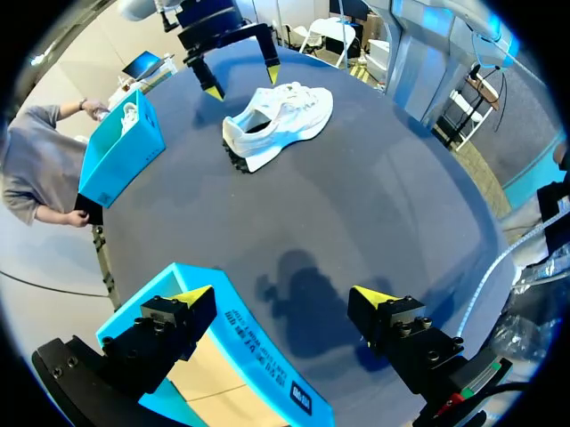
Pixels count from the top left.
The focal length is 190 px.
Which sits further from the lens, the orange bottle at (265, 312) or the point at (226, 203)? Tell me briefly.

The camera can't see the orange bottle from here.

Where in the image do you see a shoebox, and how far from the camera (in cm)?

(259, 357), 20.6 cm

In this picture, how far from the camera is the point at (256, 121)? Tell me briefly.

The point at (256, 121) sits 36.8 cm from the camera.

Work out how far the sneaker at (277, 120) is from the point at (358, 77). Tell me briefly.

The distance separating the sneaker at (277, 120) and the point at (358, 77) is roughly 209.9 cm.

